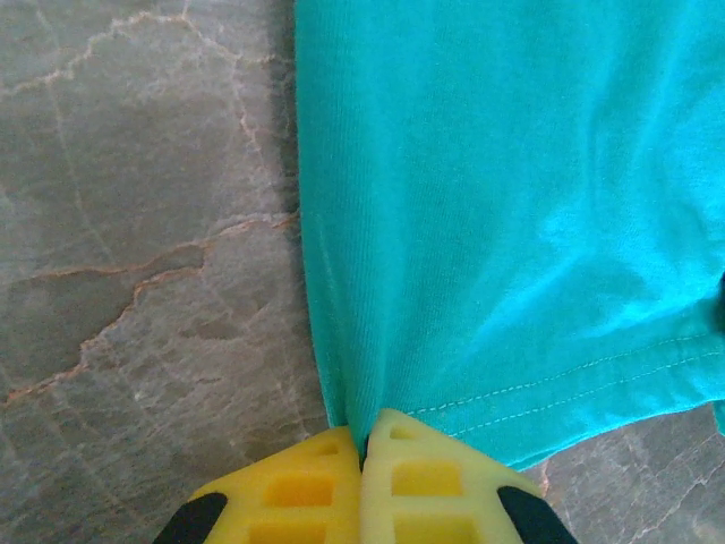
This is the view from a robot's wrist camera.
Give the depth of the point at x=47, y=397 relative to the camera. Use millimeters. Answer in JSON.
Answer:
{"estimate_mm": 71}
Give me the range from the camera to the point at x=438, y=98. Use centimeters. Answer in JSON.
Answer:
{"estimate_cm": 8.8}
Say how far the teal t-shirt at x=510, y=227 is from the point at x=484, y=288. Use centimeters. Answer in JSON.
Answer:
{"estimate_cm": 1.5}
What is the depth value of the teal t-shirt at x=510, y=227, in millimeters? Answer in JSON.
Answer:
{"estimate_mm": 100}
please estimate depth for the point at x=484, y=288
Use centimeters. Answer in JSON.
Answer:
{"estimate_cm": 9.9}
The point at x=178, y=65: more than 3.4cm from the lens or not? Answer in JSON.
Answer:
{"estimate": true}
